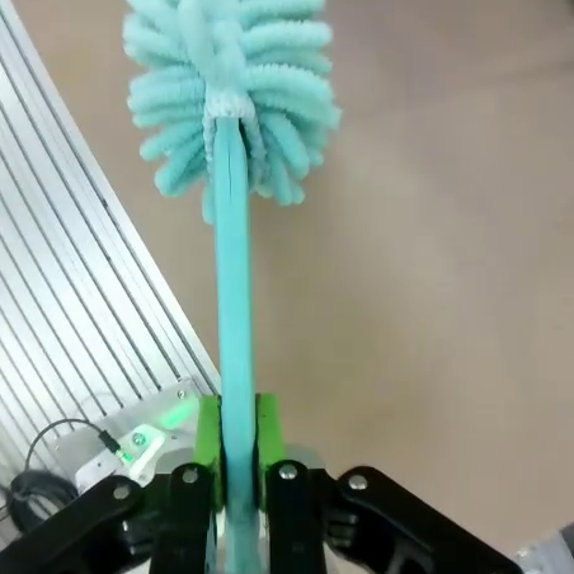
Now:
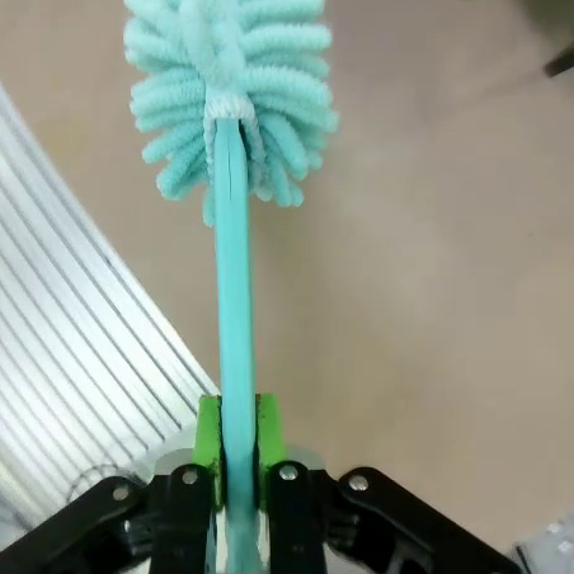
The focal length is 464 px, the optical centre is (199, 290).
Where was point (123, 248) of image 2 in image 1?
[121, 184]
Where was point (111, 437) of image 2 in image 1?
[86, 391]
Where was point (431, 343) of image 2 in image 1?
[441, 327]
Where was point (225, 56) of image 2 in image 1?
moved
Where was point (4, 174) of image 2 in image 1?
[9, 103]
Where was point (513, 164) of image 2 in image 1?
[550, 149]
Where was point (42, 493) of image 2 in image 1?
[9, 441]
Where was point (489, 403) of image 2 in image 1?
[494, 402]
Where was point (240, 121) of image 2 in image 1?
moved
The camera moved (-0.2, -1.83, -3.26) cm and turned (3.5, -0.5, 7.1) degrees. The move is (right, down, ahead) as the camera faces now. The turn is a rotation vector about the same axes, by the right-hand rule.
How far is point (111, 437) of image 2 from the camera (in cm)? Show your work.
In image 1: (86, 391)
Lens distortion: too large to triangulate
Estimated depth ≈ 61.0 cm
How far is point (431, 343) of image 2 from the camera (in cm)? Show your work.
In image 1: (441, 327)
Lens distortion: too large to triangulate
Estimated depth ≈ 33.5 cm
